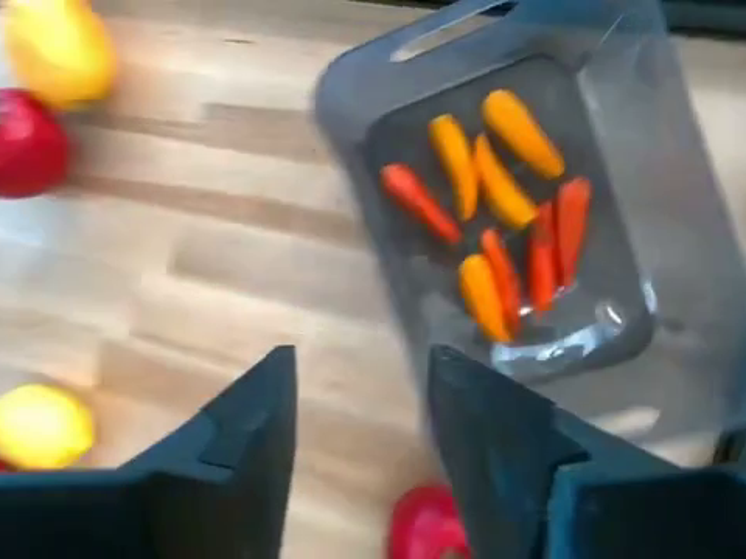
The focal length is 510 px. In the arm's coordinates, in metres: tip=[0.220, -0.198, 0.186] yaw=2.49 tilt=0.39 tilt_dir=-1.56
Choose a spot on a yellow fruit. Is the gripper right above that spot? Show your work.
Yellow fruit: pixel (58, 41)
Where the gripper would land: (424, 295)
Offset right in the picture ≈ -0.198 m
Offset up in the picture ≈ 0.143 m
Picture right, in the arm's axes = (cos(yaw), sin(yaw)) = (cos(2.49), sin(2.49)) = (-0.795, 0.606)
Picture up, in the arm's axes = (-sin(yaw), cos(yaw)) = (-0.606, -0.795)
Move = offset right · picture right + offset up · picture up = -0.198 · (-0.795, 0.606) + 0.143 · (-0.606, -0.795) = (0.071, -0.234) m
Goal = tip + move = (0.220, -0.198) + (0.071, -0.234) = (0.291, -0.432) m
Length of the move = √(0.071² + (-0.234)²) = 0.245 m
Lined up (within 0.02 m)? 0.245 ≥ 0.02, so no
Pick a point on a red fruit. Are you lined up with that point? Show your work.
Red fruit: pixel (2, 137)
Where the gripper would land: (424, 295)
Offset right in the picture ≈ -0.231 m
Offset up in the picture ≈ 0.090 m
Picture right, in the arm's axes = (cos(yaw), sin(yaw)) = (cos(2.49), sin(2.49)) = (-0.795, 0.606)
Picture up, in the arm's axes = (-sin(yaw), cos(yaw)) = (-0.606, -0.795)
Move = offset right · picture right + offset up · picture up = -0.231 · (-0.795, 0.606) + 0.090 · (-0.606, -0.795) = (0.129, -0.212) m
Goal = tip + move = (0.220, -0.198) + (0.129, -0.212) = (0.349, -0.410) m
Length of the move = √(0.129² + (-0.212)²) = 0.248 m
Lined up (within 0.02 m)? 0.248 ≥ 0.02, so no
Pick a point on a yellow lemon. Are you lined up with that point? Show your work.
Yellow lemon: pixel (38, 421)
Where the gripper would land: (424, 295)
Offset right in the picture ≈ -0.236 m
Offset up in the picture ≈ -0.082 m
Picture right, in the arm's axes = (cos(yaw), sin(yaw)) = (cos(2.49), sin(2.49)) = (-0.795, 0.606)
Picture up, in the arm's axes = (-sin(yaw), cos(yaw)) = (-0.606, -0.795)
Move = offset right · picture right + offset up · picture up = -0.236 · (-0.795, 0.606) + (-0.082) · (-0.606, -0.795) = (0.237, -0.078) m
Goal = tip + move = (0.220, -0.198) + (0.237, -0.078) = (0.457, -0.276) m
Length of the move = √(0.237² + (-0.078)²) = 0.250 m
Lined up (within 0.02 m)? 0.250 ≥ 0.02, so no
